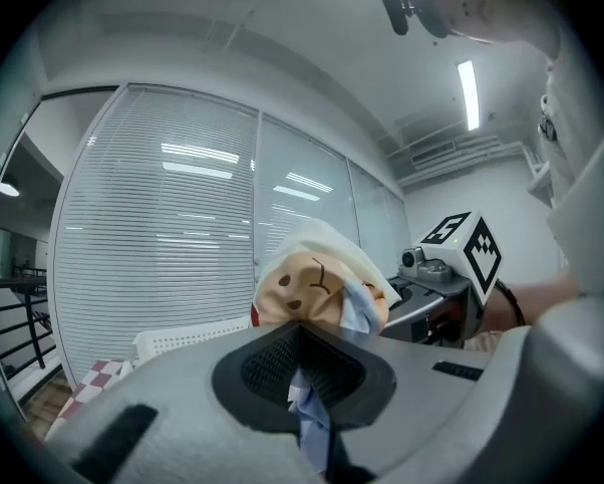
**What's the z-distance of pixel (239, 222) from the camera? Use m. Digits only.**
0.822

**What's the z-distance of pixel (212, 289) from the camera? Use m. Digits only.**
0.673

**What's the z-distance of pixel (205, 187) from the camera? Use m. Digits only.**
0.733

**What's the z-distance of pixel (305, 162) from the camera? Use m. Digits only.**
1.237

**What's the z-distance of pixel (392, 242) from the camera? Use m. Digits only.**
2.068

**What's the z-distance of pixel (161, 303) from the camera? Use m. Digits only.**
0.512

